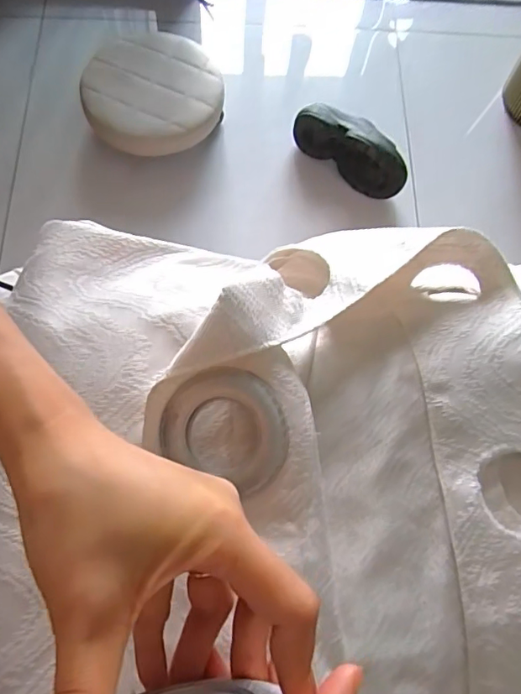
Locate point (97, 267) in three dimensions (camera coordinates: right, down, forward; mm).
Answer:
(-119, -59, 376)

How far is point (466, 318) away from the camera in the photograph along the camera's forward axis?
0.36 metres

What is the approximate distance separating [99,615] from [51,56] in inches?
49.02

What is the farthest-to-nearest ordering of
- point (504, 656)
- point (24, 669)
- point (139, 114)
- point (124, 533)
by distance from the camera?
point (139, 114) > point (504, 656) > point (24, 669) > point (124, 533)

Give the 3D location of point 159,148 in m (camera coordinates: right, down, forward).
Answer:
(-0.188, -0.369, 0.948)

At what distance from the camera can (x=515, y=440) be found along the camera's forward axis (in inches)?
13.18

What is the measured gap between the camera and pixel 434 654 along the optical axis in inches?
11.72

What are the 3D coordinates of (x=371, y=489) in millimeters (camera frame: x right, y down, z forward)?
(66, 84, 311)

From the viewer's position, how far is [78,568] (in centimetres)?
17.3

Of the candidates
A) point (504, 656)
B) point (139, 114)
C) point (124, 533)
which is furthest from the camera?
point (139, 114)

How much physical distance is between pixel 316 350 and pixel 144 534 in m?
0.18

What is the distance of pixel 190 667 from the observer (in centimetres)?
22.4

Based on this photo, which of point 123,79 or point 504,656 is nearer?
point 504,656

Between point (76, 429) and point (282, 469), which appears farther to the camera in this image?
point (282, 469)

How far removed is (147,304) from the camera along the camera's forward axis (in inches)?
13.95

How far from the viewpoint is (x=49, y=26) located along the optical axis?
1.08 m

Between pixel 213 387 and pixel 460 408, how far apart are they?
157mm

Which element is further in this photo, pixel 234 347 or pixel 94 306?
pixel 94 306

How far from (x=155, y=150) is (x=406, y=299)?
727 mm

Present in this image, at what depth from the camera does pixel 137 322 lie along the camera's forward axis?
342mm

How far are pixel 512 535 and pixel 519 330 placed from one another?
0.434 ft

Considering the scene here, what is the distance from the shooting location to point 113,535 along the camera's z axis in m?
0.18

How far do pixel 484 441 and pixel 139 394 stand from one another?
217 mm
